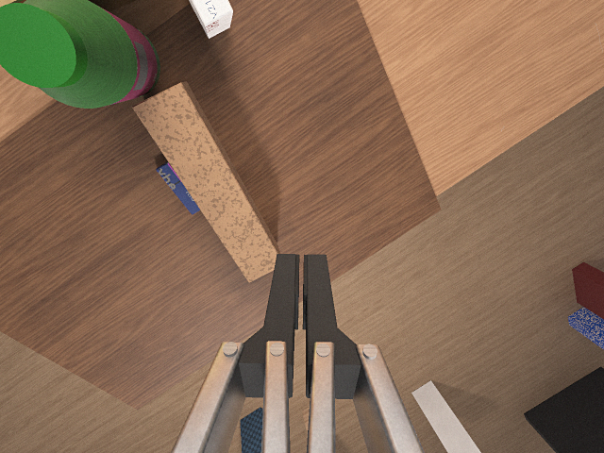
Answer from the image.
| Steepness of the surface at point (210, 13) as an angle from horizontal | 1 deg |
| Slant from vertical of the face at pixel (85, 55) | 2 deg |
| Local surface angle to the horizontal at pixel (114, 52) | 63 deg |
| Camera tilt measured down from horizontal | 61 deg |
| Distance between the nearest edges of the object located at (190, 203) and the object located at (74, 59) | 5.5 centimetres |
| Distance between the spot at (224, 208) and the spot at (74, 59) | 15.0 centimetres |
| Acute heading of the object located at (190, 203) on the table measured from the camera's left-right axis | 62 deg |
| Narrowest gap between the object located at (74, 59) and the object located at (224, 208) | 0.4 centimetres |
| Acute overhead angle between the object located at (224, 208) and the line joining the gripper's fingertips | 66 deg |
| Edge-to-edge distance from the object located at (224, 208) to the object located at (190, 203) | 0.6 centimetres |
